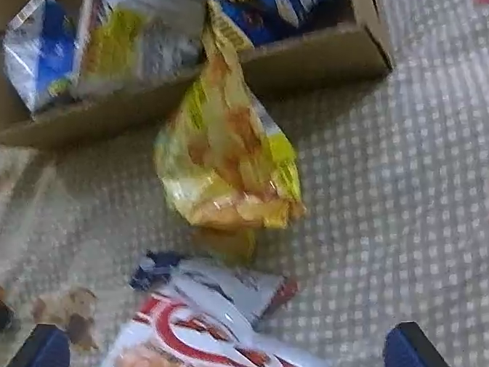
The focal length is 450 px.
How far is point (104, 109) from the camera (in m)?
0.237
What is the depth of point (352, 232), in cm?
20.9
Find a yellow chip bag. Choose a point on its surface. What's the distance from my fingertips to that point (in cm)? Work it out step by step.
Where the fingertips would meet: at (229, 331), depth: about 12.9 cm
Yellow chip bag: at (226, 166), depth: about 19.1 cm
Forward = object depth - fingertip depth = 19.1 - 12.9 = 6.2 cm
Right of the fingertips: about -0.1 cm
Down from the fingertips: about -5.4 cm
Distance = sqrt(forward^2 + right^2 + down^2) = sqrt(6.2^2 + (-0.1)^2 + (-5.4)^2) = 8.2 cm
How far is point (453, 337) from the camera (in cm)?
16.7
